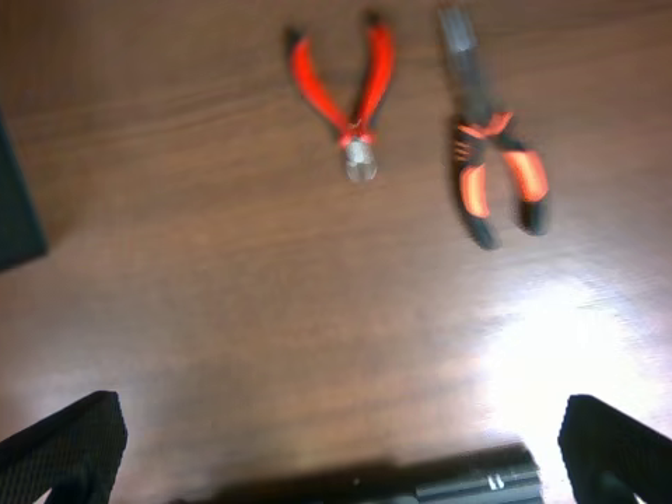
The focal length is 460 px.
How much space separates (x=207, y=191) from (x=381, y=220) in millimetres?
132

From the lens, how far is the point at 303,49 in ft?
1.015

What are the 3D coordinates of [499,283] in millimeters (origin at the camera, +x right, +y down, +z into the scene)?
(127, 24, 351)

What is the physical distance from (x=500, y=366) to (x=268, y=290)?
0.649ft

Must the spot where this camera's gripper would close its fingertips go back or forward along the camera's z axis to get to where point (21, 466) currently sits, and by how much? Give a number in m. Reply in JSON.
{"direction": "back", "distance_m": 0.028}

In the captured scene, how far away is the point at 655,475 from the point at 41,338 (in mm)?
425

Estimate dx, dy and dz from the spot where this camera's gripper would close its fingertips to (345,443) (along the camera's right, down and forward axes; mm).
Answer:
(7, 129, 294)

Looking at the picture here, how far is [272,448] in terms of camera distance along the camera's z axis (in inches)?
15.45

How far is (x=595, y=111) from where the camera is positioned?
1.048ft

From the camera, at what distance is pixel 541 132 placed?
12.76 inches

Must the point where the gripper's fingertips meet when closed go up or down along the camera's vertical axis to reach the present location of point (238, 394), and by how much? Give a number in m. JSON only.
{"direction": "down", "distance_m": 0.084}

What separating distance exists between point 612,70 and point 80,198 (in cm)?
39.9

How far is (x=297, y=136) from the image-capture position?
330mm

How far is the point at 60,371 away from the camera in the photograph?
1.250 ft

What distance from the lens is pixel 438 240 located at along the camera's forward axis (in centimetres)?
34.5

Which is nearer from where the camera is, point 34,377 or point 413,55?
point 413,55

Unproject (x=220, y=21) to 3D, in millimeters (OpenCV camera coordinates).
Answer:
(-80, -160, 314)

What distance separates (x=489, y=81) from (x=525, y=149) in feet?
0.177

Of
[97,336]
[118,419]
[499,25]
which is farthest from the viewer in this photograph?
[97,336]

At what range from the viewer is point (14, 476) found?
65 mm

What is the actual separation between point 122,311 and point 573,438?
353 millimetres

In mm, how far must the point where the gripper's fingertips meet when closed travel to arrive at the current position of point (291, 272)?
263

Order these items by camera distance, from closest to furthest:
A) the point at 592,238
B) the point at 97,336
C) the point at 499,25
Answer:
the point at 499,25 → the point at 592,238 → the point at 97,336

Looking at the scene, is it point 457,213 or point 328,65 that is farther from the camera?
point 457,213

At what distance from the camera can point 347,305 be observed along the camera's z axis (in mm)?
360

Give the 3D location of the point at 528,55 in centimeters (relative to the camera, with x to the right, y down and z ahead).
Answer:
(13.4, -13.7, 31.2)

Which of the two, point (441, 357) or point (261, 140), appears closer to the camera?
point (261, 140)
